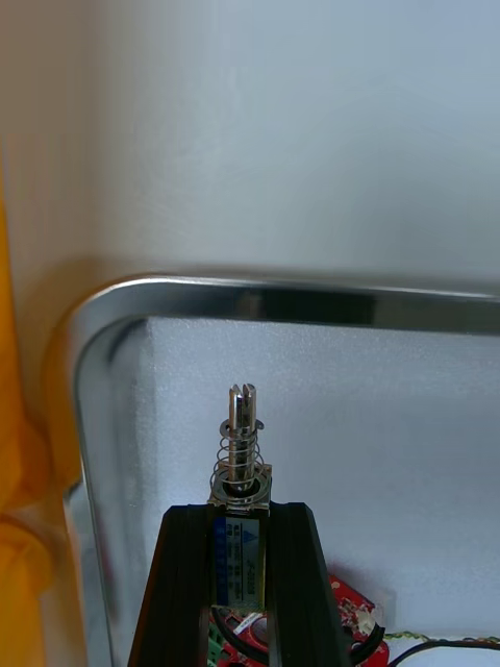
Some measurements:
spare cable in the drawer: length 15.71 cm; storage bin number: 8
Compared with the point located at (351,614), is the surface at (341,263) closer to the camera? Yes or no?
Yes.
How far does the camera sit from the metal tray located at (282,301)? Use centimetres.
11.0
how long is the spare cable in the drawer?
15.71 cm
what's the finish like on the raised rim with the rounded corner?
shiny and metallic
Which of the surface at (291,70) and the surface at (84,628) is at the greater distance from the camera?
surface at (84,628)
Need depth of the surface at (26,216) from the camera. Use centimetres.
13.2
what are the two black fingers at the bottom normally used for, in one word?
gripping
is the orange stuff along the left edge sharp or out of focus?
out of focus
